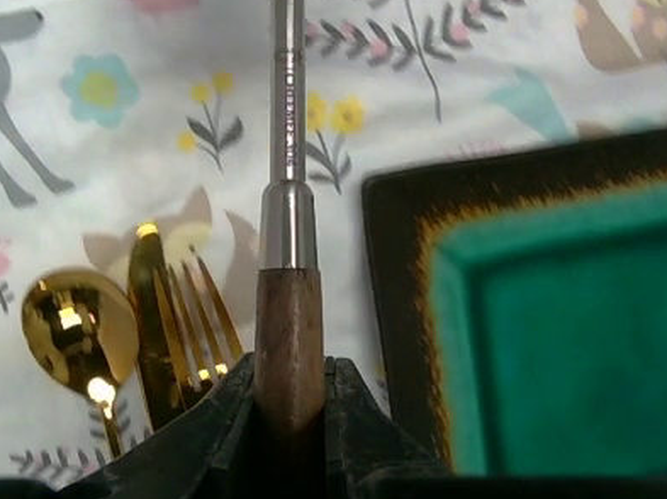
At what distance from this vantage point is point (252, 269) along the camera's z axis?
26.4 cm

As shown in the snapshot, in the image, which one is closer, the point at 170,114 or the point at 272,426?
the point at 272,426

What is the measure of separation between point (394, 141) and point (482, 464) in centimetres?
14.1

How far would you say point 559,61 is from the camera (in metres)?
0.285

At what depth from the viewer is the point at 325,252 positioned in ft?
0.882

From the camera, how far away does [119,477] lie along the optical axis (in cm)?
7.8

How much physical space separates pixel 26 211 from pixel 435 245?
0.156m

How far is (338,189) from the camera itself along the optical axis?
26.8 cm

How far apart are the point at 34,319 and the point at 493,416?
0.187 m

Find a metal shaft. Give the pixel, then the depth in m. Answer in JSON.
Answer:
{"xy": [287, 87], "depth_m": 0.118}

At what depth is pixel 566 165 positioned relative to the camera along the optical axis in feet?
0.890

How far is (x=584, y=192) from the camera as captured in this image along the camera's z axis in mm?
278

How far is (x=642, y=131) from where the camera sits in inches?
10.88

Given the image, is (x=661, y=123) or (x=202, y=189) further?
(x=661, y=123)

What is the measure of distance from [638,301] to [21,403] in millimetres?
262

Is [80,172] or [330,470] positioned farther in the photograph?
[80,172]

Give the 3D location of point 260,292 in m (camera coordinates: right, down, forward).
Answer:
(-0.012, 0.007, 0.112)

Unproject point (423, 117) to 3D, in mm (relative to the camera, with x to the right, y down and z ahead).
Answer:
(36, -52, 270)
